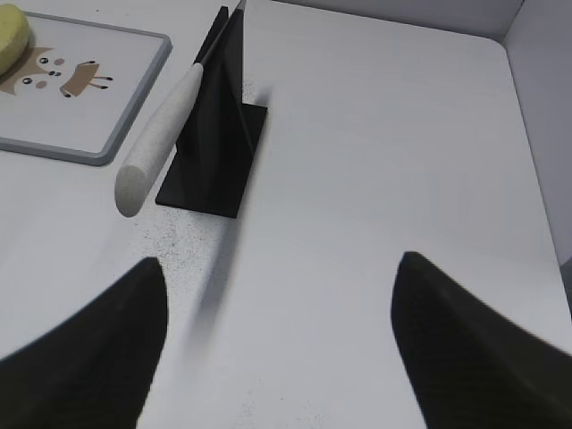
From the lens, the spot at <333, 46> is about 0.593 meters away.
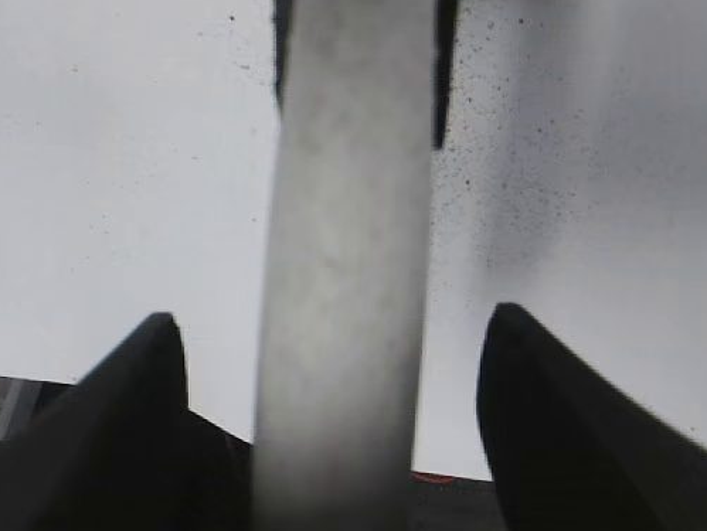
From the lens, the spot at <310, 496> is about 0.075 meters away.
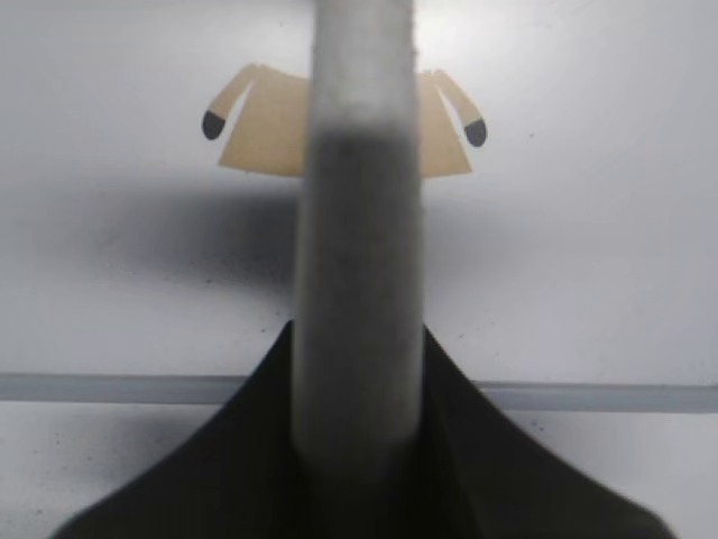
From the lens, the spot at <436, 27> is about 0.124 meters away.
